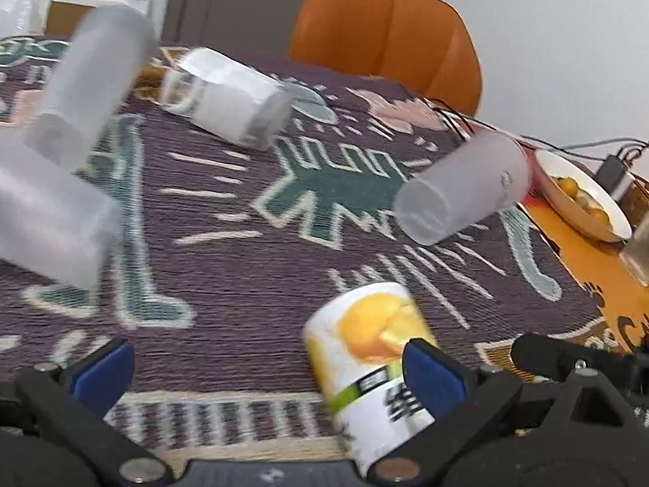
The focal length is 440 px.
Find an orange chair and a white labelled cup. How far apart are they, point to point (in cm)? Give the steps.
Orange chair: at (386, 30), depth ≈ 82.5 cm
White labelled cup: at (229, 99), depth ≈ 34.0 cm
Gap in the image plane ≈ 43.2 cm
Depth gap = 82.5 − 34.0 = 48.5 cm
Straight-line distance = √(gap in the image plane² + depth gap²) = √(43.2² + 48.5²) = 64.9 cm
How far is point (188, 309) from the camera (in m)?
0.239
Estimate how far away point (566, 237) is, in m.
0.474
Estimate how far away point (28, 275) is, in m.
0.219
